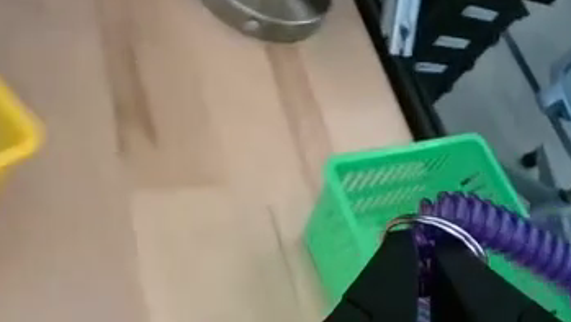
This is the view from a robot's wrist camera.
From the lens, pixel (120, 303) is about 9.4 inches away.
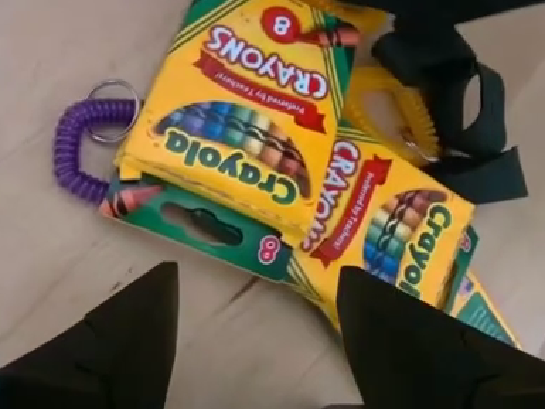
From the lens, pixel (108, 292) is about 6.2 inches away.
